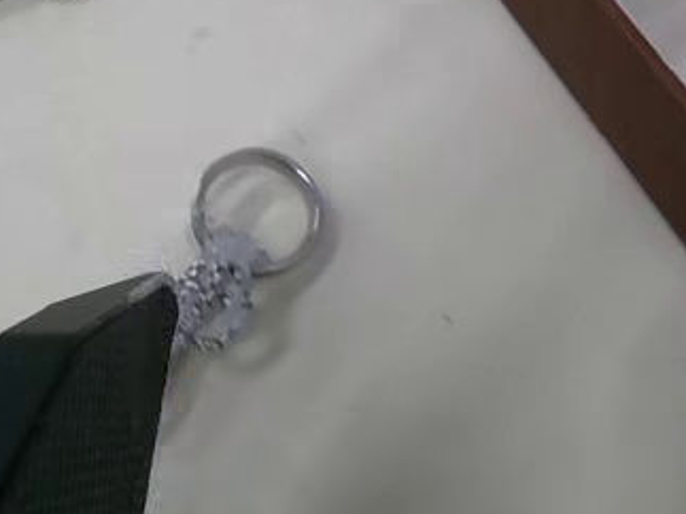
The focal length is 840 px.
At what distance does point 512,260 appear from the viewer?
14.4 cm

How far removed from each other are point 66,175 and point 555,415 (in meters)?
0.097

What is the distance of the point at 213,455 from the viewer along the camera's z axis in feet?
0.446

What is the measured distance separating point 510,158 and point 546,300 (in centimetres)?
2.8

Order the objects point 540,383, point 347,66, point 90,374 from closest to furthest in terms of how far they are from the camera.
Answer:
point 90,374, point 540,383, point 347,66

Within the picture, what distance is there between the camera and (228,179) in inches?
6.06

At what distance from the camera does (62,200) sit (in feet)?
0.508

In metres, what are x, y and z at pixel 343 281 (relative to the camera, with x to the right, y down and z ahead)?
(0.000, 0.004, 0.143)

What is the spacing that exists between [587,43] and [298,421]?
0.257 ft

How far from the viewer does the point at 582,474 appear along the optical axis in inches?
5.04

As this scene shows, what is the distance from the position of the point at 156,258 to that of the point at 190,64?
0.040 metres

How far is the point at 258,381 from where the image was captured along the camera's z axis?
13.9cm

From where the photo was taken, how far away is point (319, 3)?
0.542 ft

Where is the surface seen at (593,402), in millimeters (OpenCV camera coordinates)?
(40, 24, 133)

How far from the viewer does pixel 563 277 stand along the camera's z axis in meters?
0.142

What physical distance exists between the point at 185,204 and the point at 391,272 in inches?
1.56

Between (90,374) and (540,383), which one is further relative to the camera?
(540,383)

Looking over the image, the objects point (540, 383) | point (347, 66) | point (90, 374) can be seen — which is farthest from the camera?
point (347, 66)

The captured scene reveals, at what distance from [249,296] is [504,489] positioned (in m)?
0.052

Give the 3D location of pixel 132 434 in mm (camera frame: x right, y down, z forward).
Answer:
(-22, 18, 89)

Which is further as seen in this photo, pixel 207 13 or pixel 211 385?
pixel 207 13

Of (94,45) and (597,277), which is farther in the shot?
(94,45)

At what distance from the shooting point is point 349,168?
5.97 inches
